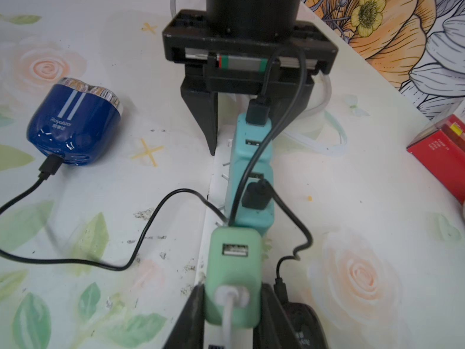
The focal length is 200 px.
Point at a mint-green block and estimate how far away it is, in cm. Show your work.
Position in the image: (229, 269)
Edges: (206, 276), (261, 278)
Span in pixels = √((261 - 206)² + (278 - 276)²) = 55 px
Physical span ≈ 2.2 cm
Distance = focal length · physical span / span in pixels = 200 · 2.2 / 55 = 8.0 cm
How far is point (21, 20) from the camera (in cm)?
22.0
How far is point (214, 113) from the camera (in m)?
0.154
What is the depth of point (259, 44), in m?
0.110
